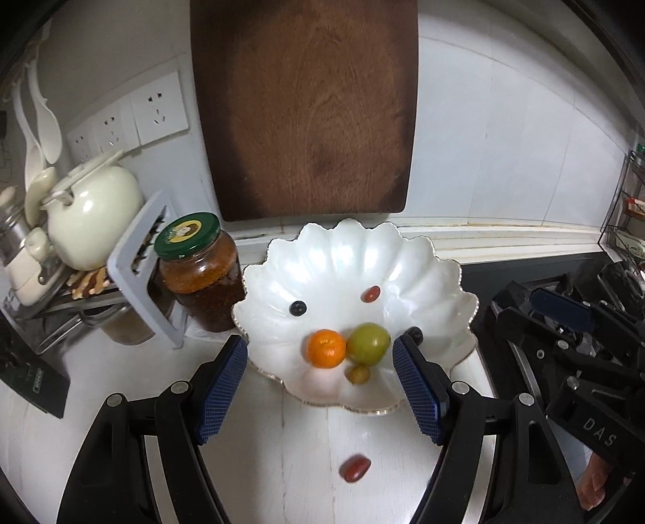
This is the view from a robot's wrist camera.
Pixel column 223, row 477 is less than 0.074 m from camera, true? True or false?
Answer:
false
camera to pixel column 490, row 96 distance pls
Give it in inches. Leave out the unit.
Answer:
9
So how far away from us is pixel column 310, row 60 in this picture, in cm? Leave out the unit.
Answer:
20
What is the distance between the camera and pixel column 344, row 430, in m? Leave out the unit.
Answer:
0.22
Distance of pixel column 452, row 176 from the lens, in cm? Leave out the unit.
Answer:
34
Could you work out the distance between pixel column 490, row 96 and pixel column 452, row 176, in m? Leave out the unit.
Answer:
0.16
